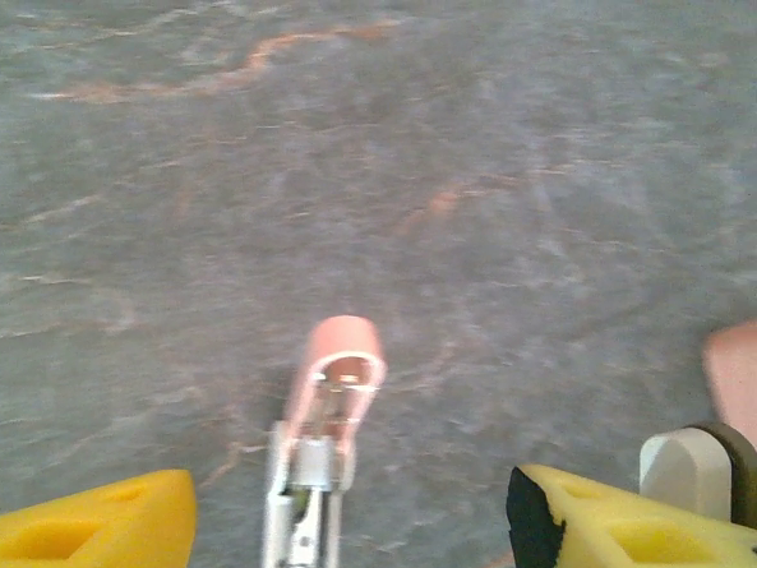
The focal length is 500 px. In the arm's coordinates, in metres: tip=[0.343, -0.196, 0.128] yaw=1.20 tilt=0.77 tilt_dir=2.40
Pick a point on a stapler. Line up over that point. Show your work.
Stapler: pixel (321, 475)
Where the gripper would land: (255, 464)
Gap right in the image ≈ 0.021 m
Gap up in the image ≈ -0.002 m
Image right, in the arm's axes = (cos(yaw), sin(yaw)) = (cos(1.20), sin(1.20)) = (0.362, 0.932)
Image up, in the arm's axes = (-sin(yaw), cos(yaw)) = (-0.932, 0.362)
Move = gap right × image right + gap up × image up = 0.021 × (0.362, 0.932) + (-0.002) × (-0.932, 0.362) = (0.009, 0.019) m
Target = tip + move = (0.343, -0.196) + (0.009, 0.019) = (0.352, -0.177) m
Distance to move = √(0.009² + 0.019²) = 0.021 m
Lined up before the move (within 0.02 m)? 0.021 ≥ 0.02, so no
